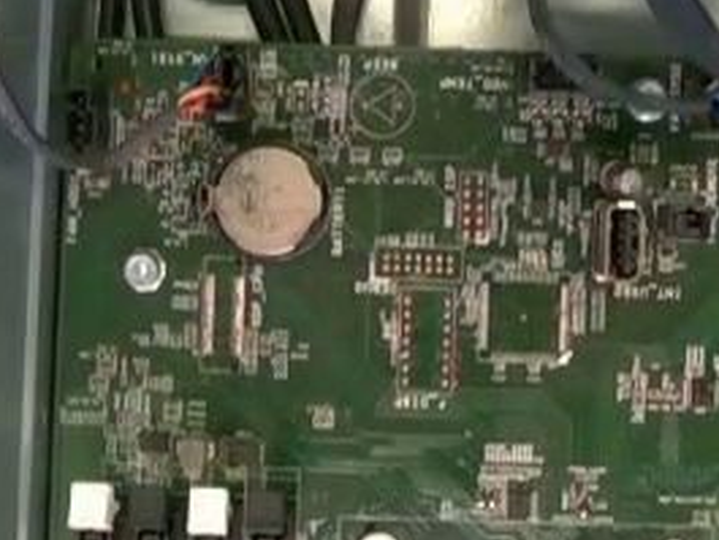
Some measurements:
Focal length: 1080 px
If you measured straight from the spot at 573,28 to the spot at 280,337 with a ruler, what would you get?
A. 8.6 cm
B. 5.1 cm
A
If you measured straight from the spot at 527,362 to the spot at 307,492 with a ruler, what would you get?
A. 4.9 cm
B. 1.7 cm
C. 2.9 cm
A
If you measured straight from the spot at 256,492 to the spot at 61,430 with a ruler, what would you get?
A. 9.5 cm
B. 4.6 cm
B
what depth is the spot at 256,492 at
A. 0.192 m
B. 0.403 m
A
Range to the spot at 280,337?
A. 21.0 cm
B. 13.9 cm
A
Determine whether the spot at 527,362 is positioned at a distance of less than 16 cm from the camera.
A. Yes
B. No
B
